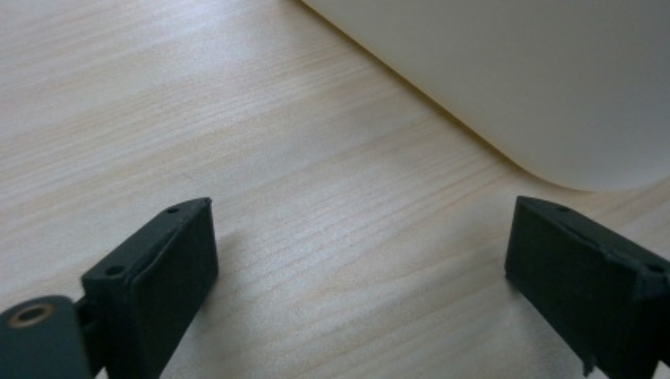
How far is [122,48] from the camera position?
0.142 meters

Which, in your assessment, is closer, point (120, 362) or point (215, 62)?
point (120, 362)

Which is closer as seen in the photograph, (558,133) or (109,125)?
(558,133)

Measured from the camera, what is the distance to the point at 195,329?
10.1 cm

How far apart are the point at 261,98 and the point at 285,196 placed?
42mm

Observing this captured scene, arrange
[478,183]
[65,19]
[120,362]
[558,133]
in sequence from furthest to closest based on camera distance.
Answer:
[65,19], [478,183], [558,133], [120,362]

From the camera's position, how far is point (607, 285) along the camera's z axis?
0.064 meters

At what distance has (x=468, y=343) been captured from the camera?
0.332ft

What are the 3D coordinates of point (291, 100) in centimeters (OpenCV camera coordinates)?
(-1.7, -3.5, 13.4)

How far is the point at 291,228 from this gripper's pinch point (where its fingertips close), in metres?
0.025

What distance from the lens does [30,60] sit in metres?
0.140

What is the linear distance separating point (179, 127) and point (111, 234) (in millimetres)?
44

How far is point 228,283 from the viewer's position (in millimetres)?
106

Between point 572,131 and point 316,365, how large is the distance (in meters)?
0.099

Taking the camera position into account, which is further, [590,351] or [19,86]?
[19,86]

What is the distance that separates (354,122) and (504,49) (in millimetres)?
56

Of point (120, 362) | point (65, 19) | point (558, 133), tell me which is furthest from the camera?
point (65, 19)

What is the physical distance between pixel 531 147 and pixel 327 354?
0.091 m

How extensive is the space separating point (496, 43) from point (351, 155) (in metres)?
0.057

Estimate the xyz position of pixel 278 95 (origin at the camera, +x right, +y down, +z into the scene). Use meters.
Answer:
(-0.022, -0.037, 0.134)

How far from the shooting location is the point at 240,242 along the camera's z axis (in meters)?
0.112

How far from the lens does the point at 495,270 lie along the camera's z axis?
0.110m

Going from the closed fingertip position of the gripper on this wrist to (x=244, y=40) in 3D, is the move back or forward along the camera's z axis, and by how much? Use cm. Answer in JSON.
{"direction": "forward", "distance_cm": 3.2}

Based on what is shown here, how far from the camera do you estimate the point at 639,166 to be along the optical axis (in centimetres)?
9.9

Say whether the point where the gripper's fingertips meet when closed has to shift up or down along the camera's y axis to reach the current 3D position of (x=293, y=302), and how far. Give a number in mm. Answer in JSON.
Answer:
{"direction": "down", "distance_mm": 27}

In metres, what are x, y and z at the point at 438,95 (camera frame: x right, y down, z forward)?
(0.037, -0.034, 0.124)

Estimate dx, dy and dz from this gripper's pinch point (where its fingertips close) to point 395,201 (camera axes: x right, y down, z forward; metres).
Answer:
(0.011, -0.003, 0.006)
